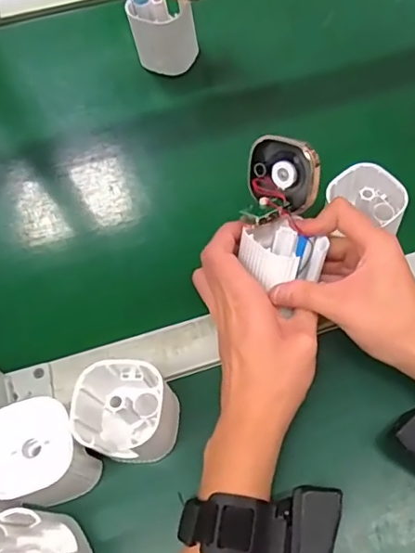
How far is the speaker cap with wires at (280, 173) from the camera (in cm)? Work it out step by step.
Endpoints: (291, 138), (292, 213)
Physical span ≈ 5.4 cm
Apparent span = √((292 − 291)² + (213 − 138)²) = 75 px
Focal length ≈ 540 px
Depth = focal length × physical span ÷ apparent span = 540 × 5.4 ÷ 75 = 38.9 cm
